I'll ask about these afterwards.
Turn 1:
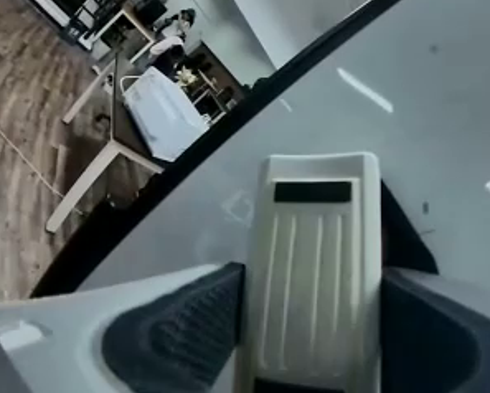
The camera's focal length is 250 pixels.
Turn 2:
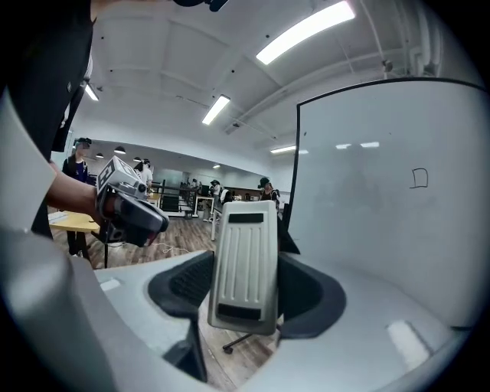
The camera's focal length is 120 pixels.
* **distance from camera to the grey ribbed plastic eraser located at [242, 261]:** 8.1 centimeters
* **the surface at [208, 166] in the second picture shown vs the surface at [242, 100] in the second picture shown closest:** the surface at [242, 100] in the second picture shown
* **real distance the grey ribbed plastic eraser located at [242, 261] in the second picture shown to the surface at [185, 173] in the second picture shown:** 579.1 centimeters
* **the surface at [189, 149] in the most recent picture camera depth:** 418.6 centimeters
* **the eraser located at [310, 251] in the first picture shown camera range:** 9.2 centimeters
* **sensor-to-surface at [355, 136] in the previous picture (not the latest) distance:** 14.9 centimeters
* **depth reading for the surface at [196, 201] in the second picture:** 518.4 centimeters
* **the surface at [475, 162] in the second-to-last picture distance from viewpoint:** 10.4 centimeters
